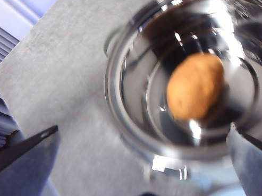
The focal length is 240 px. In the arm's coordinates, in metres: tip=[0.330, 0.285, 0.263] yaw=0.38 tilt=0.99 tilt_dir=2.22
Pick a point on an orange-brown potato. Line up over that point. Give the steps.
Orange-brown potato: pixel (194, 87)
Where the gripper would land: (209, 194)
Error right in the image: about 0.013 m, ignoring height (the point only appears left of the landing spot because of the viewpoint)
Error up in the image: about 0.105 m
Image right, in the arm's axes = (cos(yaw), sin(yaw)) = (cos(0.38), sin(0.38)) = (0.929, 0.371)
Image up, in the arm's axes = (-sin(yaw), cos(yaw)) = (-0.371, 0.929)
Move = error right * image right + error up * image up = 0.013 * (0.929, 0.371) + 0.105 * (-0.371, 0.929) = (-0.027, 0.102) m
New position = tip + move = (0.330, 0.285) + (-0.027, 0.102) = (0.303, 0.387) m
Distance to move = sqrt((-0.027)^2 + 0.102^2) = 0.106 m
Lined up before the move (within 0.02 m)? 0.106 >= 0.02, so no
